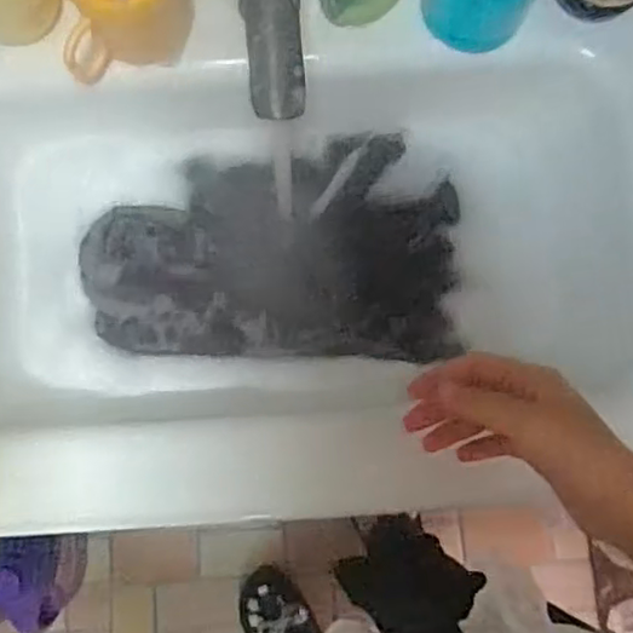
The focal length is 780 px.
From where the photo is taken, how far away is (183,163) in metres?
0.727

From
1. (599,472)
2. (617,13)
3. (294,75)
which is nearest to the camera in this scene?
(599,472)

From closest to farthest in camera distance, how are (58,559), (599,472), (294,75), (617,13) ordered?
(599,472), (294,75), (617,13), (58,559)

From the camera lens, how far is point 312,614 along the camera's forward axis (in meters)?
1.267

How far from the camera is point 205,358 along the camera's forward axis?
682mm

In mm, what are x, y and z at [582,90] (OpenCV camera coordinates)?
(235, -201, 690)

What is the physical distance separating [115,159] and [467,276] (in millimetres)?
344

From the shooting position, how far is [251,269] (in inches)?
27.15

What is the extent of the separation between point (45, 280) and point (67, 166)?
0.107 m

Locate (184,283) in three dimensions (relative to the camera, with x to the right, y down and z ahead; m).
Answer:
(-0.117, -0.029, 0.680)

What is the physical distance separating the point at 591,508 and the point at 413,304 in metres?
0.308

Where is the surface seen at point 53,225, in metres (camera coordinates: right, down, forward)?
(-0.242, -0.084, 0.702)

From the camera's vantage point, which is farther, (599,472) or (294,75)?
(294,75)

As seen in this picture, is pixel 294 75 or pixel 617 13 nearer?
pixel 294 75

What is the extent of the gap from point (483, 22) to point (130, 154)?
0.336m

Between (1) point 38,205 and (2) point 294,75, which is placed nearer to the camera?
(2) point 294,75

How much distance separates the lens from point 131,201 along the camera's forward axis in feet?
2.330

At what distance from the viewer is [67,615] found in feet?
4.551

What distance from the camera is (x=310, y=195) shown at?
0.715 meters

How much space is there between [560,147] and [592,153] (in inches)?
1.29

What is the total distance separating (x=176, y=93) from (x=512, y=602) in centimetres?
51.7

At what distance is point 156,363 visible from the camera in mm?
675

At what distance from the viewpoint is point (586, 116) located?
0.692 metres
